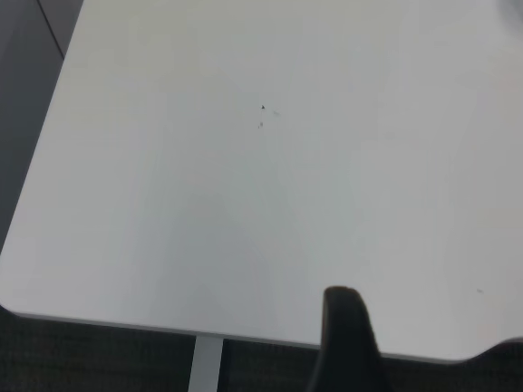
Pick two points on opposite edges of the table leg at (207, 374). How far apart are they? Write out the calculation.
Physical size ≈ 5.8 cm
Edges: (192, 372), (218, 376)
Size in pixels = √((218 - 192)² + (376 - 372)²) = 26 px
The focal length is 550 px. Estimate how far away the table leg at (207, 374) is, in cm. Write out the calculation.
Depth = focal length · physical size / size in pixels = 550 · 5.8 / 26 = 122.7 cm
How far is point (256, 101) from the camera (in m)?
0.565
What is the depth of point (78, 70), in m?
0.586
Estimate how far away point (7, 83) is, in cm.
96.2
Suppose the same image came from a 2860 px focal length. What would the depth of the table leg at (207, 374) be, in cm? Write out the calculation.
Depth = focal length · physical size / size in pixels = 2860 · 5.8 / 26 = 638.0 cm
